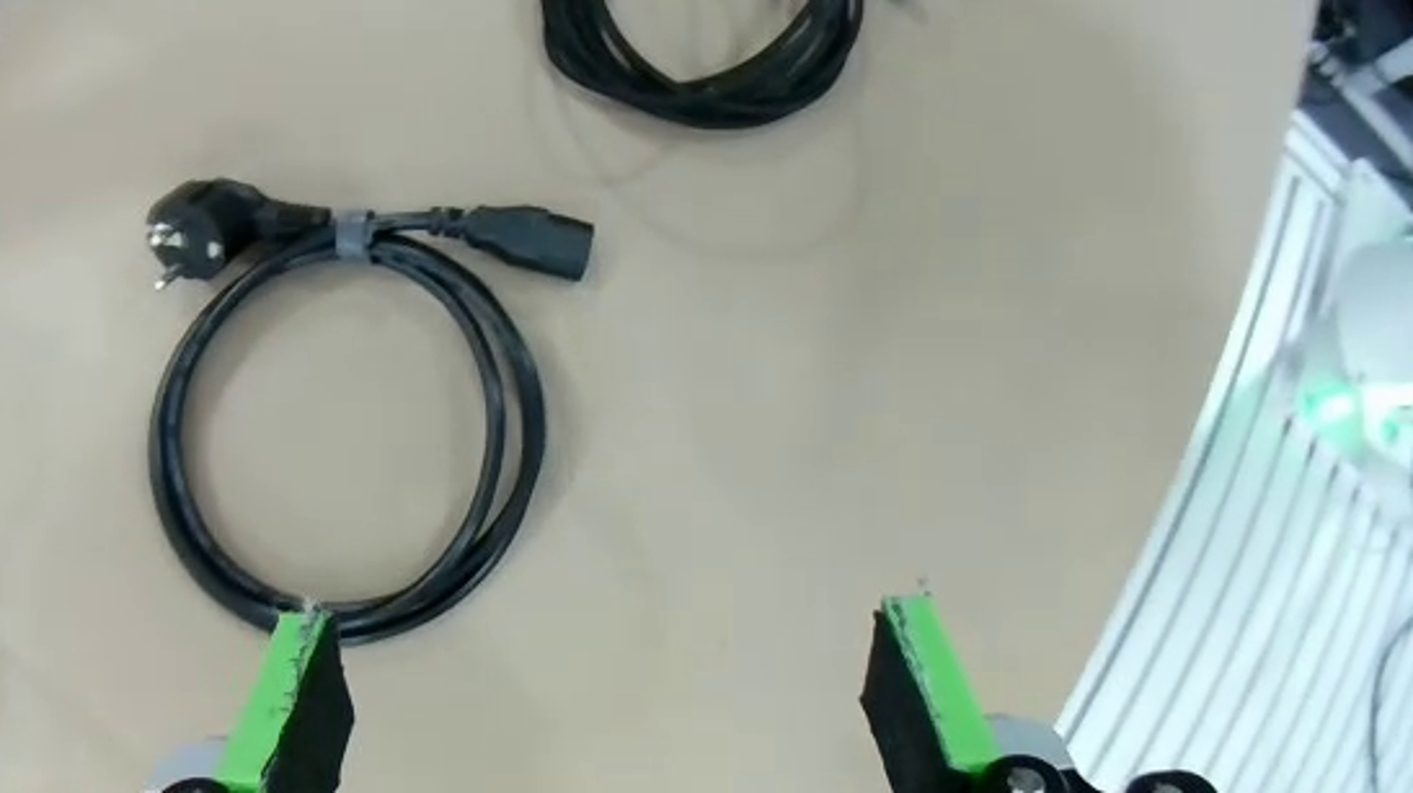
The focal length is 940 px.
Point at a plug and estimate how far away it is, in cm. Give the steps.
Location: (538, 238)
Endpoints: (460, 216), (586, 255)
Size in the image = sqrt((586 - 460)**2 + (255 - 216)**2) = 132 px
Physical size ~ 4.9 cm
Distance = focal length * physical size / size in the image = 940 * 4.9 / 132 = 34.9 cm
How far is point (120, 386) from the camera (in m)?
0.339
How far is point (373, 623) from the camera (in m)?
0.332
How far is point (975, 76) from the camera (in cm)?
37.3
